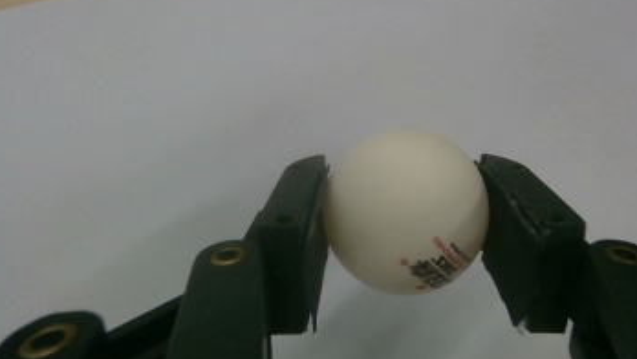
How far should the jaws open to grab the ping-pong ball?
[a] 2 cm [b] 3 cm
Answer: b
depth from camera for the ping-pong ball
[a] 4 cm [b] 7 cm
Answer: b
